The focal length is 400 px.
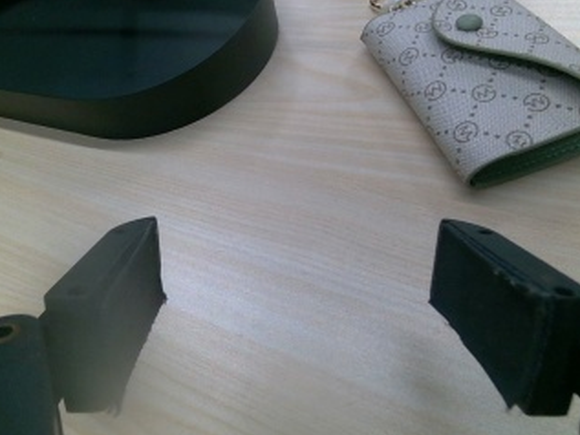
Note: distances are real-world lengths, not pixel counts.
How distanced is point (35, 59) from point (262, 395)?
0.285 m

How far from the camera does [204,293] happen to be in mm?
157

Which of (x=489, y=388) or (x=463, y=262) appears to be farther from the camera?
(x=489, y=388)

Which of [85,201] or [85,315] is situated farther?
[85,201]

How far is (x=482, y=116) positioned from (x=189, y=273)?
0.130 metres

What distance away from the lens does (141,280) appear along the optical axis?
83 mm

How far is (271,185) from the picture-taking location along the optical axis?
18.0cm

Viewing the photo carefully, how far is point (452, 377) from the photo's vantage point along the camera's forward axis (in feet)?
0.423

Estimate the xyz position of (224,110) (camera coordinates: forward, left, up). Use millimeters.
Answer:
(211, 36, 57)

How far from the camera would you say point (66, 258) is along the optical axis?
0.176 meters

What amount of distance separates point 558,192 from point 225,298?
0.433 feet

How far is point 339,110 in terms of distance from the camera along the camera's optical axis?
19.7 cm

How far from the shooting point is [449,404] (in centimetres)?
12.5

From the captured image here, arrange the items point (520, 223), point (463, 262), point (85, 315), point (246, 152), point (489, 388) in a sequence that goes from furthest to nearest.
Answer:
point (246, 152), point (520, 223), point (489, 388), point (463, 262), point (85, 315)

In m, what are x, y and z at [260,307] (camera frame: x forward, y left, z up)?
(0.151, 0.011, -0.034)

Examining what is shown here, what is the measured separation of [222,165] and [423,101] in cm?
9.4

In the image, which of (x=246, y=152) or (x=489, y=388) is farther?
(x=246, y=152)

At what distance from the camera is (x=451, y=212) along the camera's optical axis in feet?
0.520

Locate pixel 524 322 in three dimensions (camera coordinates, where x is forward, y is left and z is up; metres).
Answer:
(0.072, -0.041, -0.018)

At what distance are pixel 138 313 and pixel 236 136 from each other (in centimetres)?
13.4

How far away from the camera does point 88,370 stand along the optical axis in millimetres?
65

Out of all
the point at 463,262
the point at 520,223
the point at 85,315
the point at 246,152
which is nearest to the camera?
the point at 85,315

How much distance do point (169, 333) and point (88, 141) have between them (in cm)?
13.0
